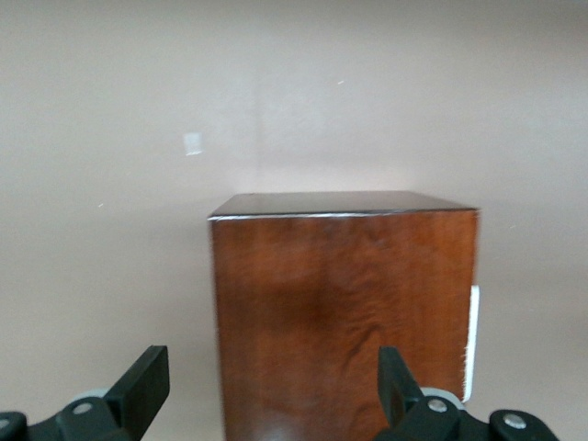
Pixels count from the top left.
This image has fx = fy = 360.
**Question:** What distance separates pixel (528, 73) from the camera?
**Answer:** ~52.7 centimeters

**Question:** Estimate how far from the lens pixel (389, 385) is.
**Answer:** ~13.2 centimeters

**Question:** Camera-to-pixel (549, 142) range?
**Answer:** ~54.7 centimeters

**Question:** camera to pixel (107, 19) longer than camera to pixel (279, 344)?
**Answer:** yes

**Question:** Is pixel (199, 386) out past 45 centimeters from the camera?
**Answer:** yes

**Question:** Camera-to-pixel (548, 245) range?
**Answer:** ~57.5 centimeters

